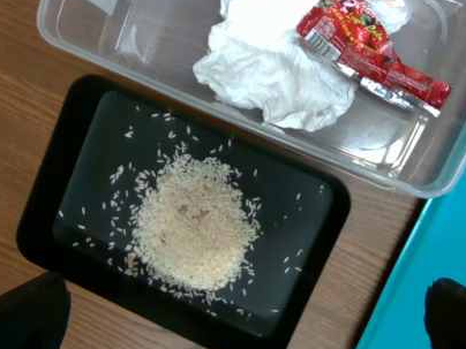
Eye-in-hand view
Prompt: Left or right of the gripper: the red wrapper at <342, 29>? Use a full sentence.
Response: Measured against the claw, the red wrapper at <342, 29> lies right.

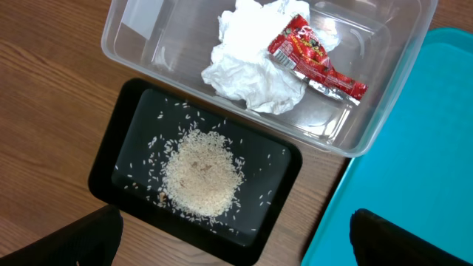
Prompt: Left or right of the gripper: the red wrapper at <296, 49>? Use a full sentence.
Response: Measured against the claw, the red wrapper at <296, 49> lies right.

